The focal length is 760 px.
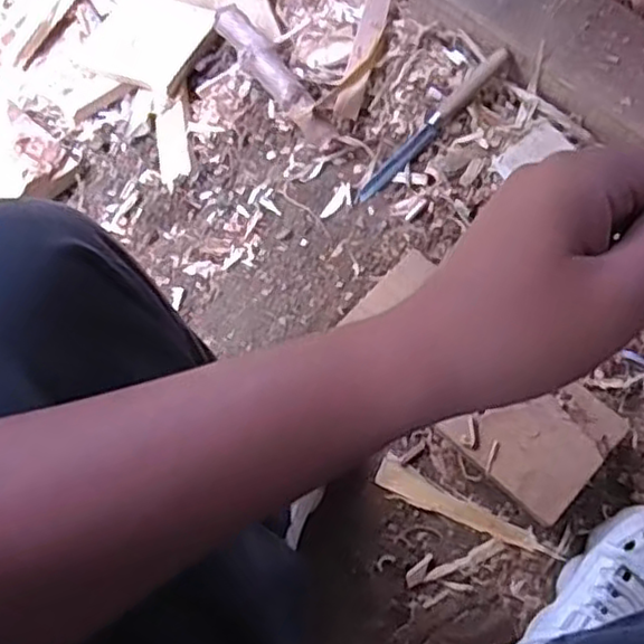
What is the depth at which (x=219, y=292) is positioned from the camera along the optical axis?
840 millimetres

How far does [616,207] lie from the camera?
26.2 centimetres

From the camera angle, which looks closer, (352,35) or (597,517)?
(597,517)

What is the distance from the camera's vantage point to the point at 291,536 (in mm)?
680

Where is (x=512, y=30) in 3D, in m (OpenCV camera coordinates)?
(0.209, -0.319, 0.808)

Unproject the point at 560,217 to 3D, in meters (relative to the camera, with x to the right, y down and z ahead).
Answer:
(0.080, -0.035, 0.252)

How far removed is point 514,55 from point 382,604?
576 mm

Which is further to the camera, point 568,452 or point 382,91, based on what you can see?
point 382,91

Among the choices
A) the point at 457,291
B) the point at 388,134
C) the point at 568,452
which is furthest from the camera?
the point at 388,134

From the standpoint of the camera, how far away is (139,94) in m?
1.002

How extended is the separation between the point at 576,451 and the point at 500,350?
0.484m

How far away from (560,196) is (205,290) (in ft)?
2.055

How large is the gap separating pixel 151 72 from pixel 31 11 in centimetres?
33.9

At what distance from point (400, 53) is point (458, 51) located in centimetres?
6.8

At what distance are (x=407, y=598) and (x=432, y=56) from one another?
1.901 feet

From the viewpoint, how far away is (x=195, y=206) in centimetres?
88.4

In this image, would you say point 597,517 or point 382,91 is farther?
point 382,91

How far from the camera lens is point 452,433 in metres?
0.707

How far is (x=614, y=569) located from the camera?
0.655 meters

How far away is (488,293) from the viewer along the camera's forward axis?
24.9 centimetres

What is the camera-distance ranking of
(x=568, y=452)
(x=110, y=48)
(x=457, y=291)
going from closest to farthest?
(x=457, y=291)
(x=568, y=452)
(x=110, y=48)

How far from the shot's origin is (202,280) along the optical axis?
2.786 feet

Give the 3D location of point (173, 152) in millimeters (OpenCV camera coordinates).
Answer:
(-178, -204, 917)
